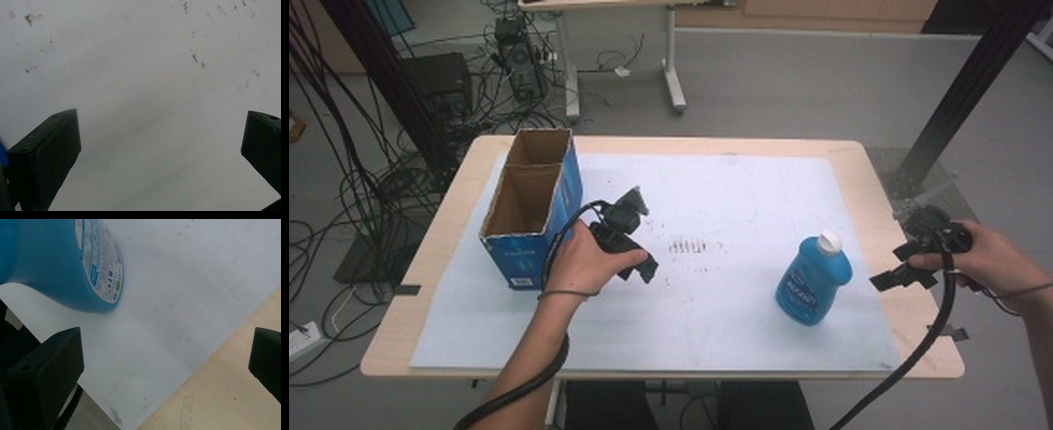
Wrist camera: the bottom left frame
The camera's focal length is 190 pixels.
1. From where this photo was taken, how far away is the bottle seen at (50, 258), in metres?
~0.105 metres
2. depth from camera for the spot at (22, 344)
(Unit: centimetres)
~35.1 centimetres
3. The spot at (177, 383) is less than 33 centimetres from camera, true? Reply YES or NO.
YES
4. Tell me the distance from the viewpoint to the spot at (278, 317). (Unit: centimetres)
~20.5 centimetres
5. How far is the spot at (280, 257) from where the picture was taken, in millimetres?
~193 millimetres
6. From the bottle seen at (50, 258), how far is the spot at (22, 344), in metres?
~0.305 metres
